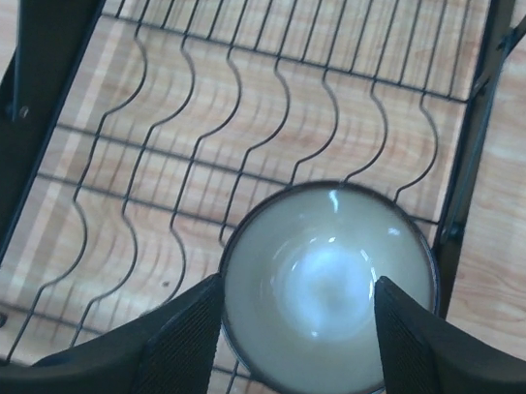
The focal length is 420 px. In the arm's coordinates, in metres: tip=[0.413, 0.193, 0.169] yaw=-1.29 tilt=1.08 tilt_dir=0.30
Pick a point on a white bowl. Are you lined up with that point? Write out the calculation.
White bowl: pixel (328, 237)
Where the gripper would land if it went straight down: (312, 302)
Gap right in the image ≈ 0.011 m
Gap up in the image ≈ 0.032 m
Image right, in the arm's axes = (cos(yaw), sin(yaw)) = (cos(-1.29), sin(-1.29)) = (0.277, -0.961)
Image up, in the arm's axes = (-sin(yaw), cos(yaw)) = (0.961, 0.277)
Move = gap right · image right + gap up · image up = 0.011 · (0.277, -0.961) + 0.032 · (0.961, 0.277) = (0.034, -0.002) m
New position = tip + move = (0.413, 0.193) + (0.034, -0.002) = (0.447, 0.191) m
Distance to move = √(0.034² + (-0.002)²) = 0.034 m
Lined up (within 0.02 m)? 0.034 ≥ 0.02, so no
